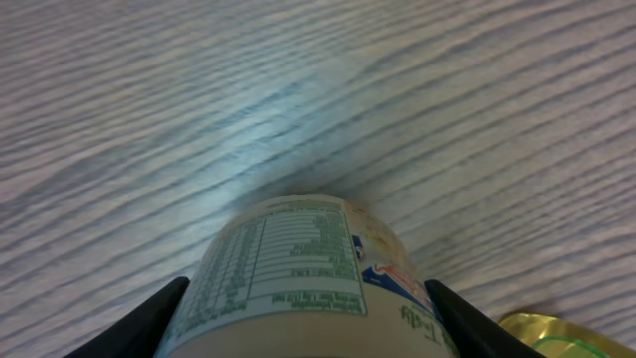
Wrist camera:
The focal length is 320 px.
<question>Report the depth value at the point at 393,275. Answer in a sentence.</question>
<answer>From the look of it, the point at 393,275 is 7.3 cm from the camera.</answer>
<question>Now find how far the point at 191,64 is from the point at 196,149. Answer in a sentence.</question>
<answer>Going straight from the point at 196,149 to the point at 191,64 covers 4.1 cm.</answer>
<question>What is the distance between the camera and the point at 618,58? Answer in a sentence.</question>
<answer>Relative to the camera, the point at 618,58 sits at a depth of 16.1 cm.</answer>
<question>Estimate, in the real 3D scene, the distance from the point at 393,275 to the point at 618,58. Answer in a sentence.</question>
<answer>As the crow flies, the point at 393,275 to the point at 618,58 is 18.2 cm.</answer>
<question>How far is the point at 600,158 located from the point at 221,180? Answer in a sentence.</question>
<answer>The 3D distance between the point at 600,158 and the point at 221,180 comes to 18.8 cm.</answer>
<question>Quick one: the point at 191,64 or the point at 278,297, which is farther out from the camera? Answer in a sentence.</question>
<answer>Of the point at 278,297 and the point at 191,64, the camera is farther from the point at 191,64.</answer>
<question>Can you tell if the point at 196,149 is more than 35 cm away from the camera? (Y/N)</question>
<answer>N</answer>
